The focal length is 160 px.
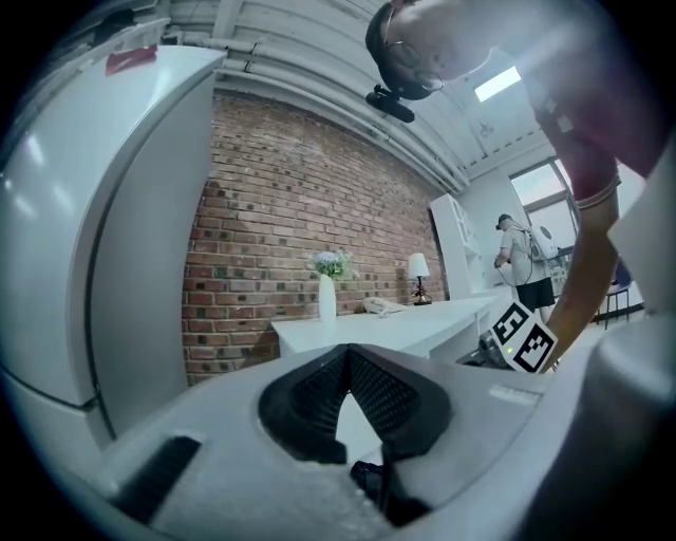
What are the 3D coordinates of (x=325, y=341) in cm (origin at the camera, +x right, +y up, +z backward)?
(-3.5, -18.0, -37.1)

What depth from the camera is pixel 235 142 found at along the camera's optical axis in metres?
0.743

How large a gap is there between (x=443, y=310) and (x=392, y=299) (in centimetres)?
42.0

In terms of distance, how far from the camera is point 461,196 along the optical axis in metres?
2.326

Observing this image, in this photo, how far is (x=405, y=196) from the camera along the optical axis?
1576 millimetres

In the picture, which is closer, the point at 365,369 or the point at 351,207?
the point at 365,369

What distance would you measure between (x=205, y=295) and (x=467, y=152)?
3593 mm

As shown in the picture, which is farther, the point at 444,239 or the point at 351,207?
the point at 444,239

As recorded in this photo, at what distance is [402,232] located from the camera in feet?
4.551

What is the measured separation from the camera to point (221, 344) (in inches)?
22.15

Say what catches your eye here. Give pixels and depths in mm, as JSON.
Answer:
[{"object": "lamp", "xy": [419, 271], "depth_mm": 1085}, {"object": "white vase", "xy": [326, 299], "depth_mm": 674}]

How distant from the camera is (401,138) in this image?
1437 mm

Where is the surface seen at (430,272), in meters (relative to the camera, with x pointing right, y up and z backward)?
(0.934, -0.032, -1.517)

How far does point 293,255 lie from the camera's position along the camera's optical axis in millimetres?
825

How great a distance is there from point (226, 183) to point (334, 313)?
884mm

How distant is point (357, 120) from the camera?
4.059ft

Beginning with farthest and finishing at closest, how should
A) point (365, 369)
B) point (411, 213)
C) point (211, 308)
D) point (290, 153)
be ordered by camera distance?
point (411, 213) > point (290, 153) > point (211, 308) > point (365, 369)

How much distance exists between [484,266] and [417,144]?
1940mm
